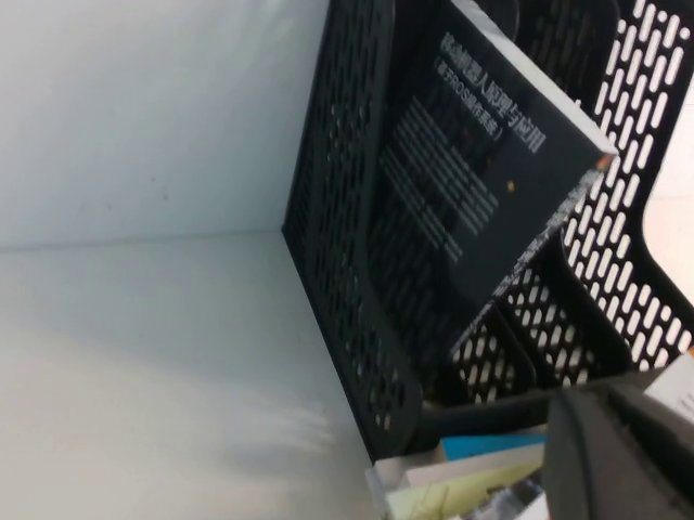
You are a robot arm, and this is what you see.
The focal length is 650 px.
The distance from the stand at (347, 217) to the book at (487, 183) is 0.123 m.
The distance from the spot at pixel (104, 40) to the spot at pixel (29, 475) is 0.284 m.
The distance from the spot at pixel (244, 148) to the spot at pixel (465, 191) is 0.207 m.
